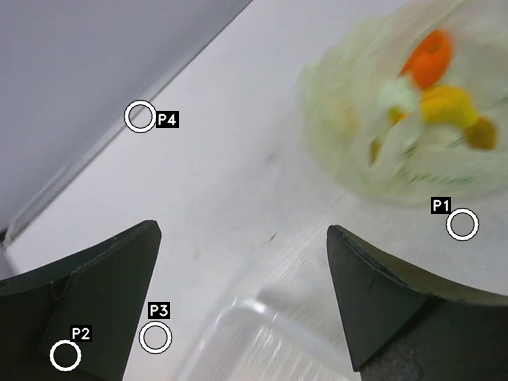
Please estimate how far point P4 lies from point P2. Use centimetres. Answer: 56.3
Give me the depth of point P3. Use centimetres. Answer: 48.7
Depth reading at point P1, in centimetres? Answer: 41.1
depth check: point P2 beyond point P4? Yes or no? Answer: No.
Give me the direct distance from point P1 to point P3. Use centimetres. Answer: 47.7
